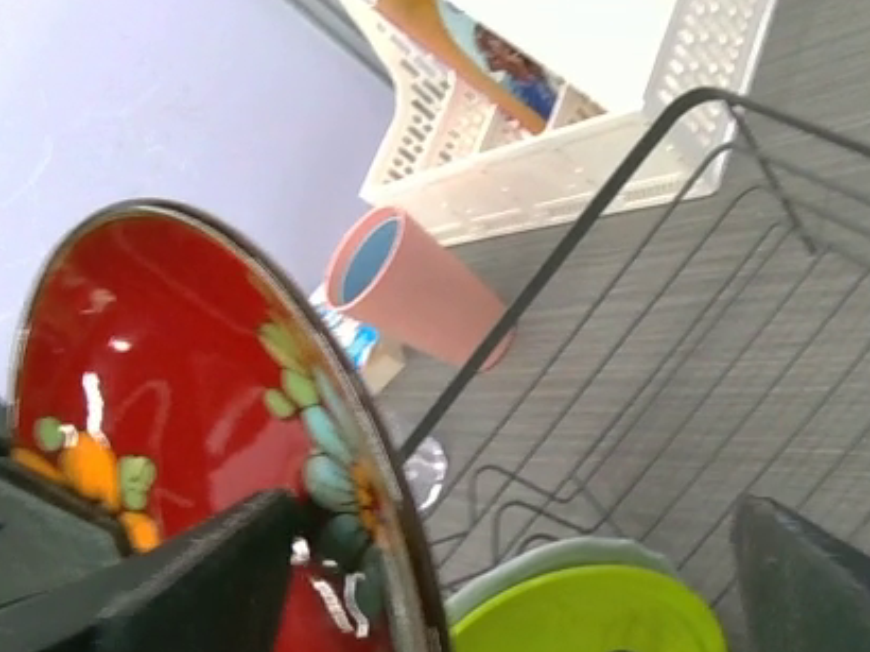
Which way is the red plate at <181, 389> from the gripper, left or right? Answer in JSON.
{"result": "left"}
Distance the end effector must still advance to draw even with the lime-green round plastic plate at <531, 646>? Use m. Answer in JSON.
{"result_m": 0.059}
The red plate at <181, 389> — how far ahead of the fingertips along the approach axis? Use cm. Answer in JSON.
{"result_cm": 2.8}
